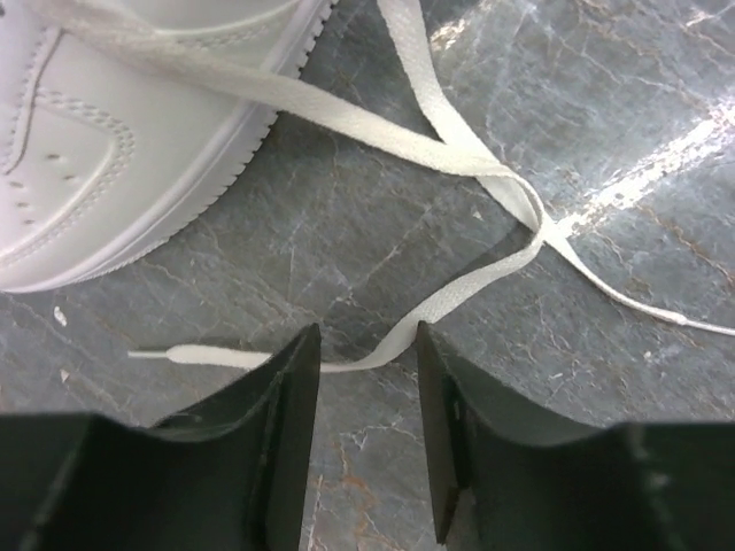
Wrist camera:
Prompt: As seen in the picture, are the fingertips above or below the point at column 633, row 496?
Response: In the picture, the fingertips are above the point at column 633, row 496.

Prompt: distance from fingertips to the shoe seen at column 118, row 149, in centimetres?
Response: Something like 8.8 centimetres.

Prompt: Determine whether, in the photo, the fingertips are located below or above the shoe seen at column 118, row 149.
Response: In the photo, the fingertips are below the shoe seen at column 118, row 149.

